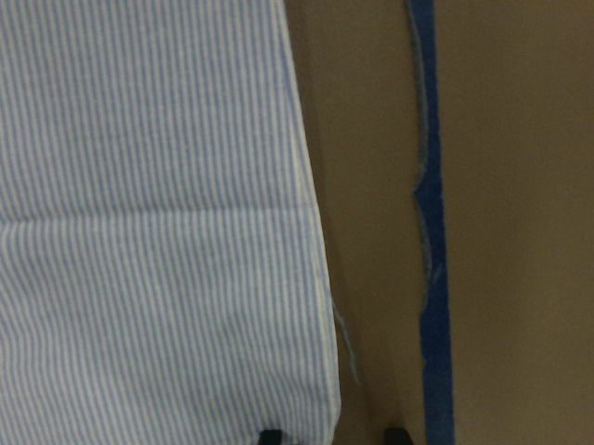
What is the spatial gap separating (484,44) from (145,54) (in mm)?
98

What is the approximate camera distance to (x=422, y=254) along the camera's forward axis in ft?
0.440

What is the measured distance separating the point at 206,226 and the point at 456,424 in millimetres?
106

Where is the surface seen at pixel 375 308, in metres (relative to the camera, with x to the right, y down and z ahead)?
(0.025, 0.028, 0.137)

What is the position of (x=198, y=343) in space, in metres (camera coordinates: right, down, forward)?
(-0.032, 0.039, 0.137)

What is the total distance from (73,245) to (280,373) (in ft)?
0.248

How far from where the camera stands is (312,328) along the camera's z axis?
5.36 inches

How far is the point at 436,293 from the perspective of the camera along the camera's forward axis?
136mm

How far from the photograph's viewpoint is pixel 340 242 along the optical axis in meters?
0.133

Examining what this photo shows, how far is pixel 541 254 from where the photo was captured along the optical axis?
134 millimetres

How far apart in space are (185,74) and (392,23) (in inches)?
2.40

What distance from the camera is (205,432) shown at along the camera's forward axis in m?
0.143

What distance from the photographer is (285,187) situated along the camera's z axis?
13.0cm

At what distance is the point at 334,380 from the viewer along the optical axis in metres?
0.139

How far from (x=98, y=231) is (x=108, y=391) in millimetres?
53

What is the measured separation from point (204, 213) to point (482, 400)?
0.362 feet

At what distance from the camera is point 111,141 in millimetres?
127

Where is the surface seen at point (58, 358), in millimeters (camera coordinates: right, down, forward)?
(-77, 44, 138)

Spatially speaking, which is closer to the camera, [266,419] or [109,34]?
[109,34]
